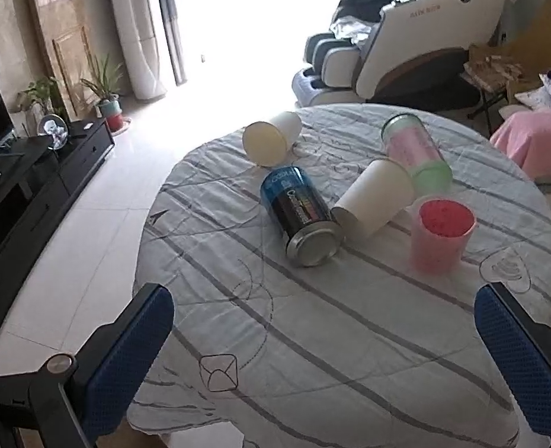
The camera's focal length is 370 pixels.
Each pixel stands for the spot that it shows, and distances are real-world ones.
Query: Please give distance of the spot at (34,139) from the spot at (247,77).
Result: 1719 millimetres
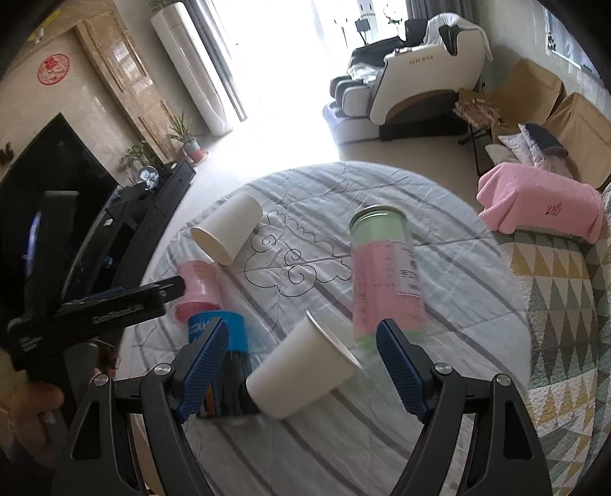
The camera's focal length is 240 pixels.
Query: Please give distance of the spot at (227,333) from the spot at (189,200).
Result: 1874 millimetres
